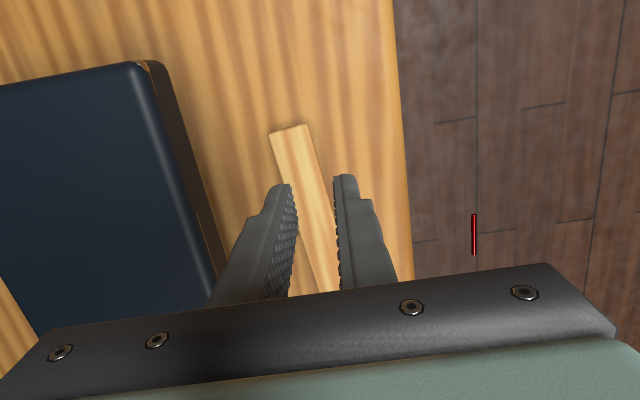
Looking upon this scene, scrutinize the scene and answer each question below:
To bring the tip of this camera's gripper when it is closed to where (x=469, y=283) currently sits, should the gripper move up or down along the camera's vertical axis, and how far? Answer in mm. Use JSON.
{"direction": "down", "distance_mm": 16}

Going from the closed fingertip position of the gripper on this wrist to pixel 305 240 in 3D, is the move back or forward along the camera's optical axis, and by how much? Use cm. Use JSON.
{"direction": "forward", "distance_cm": 16.5}

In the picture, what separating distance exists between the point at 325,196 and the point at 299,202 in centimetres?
2.5

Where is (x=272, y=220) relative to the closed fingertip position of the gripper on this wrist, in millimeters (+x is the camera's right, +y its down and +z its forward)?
(-17, 8, -44)

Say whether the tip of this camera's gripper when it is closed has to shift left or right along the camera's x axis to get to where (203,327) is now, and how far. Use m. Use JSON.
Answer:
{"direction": "left", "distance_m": 0.021}

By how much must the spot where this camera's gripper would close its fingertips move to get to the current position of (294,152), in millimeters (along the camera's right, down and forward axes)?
(-20, -43, 130)

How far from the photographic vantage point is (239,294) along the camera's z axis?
0.097 m

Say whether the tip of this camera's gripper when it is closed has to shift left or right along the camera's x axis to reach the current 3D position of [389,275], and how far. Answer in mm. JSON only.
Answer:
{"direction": "right", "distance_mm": 21}

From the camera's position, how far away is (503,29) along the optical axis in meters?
0.980

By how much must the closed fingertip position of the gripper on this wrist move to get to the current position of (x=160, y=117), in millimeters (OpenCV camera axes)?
(-109, -58, 61)

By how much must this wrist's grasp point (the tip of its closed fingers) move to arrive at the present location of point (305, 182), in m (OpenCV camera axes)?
(-0.011, -0.016, 0.141)

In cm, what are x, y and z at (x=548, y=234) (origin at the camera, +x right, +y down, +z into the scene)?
(79.1, 11.9, 122.2)

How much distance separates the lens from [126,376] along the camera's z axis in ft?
0.207

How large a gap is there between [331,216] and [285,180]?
0.056 m

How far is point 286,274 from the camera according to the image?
135 millimetres

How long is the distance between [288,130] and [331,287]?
170 mm

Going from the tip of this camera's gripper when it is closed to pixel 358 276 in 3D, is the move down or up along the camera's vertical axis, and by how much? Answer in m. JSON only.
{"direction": "down", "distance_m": 0.021}

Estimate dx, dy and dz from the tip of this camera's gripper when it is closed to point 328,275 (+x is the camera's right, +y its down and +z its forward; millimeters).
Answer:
(11, 78, 180)

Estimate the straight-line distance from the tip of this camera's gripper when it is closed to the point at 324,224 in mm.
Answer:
159

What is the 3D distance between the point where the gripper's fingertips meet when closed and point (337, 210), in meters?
0.047
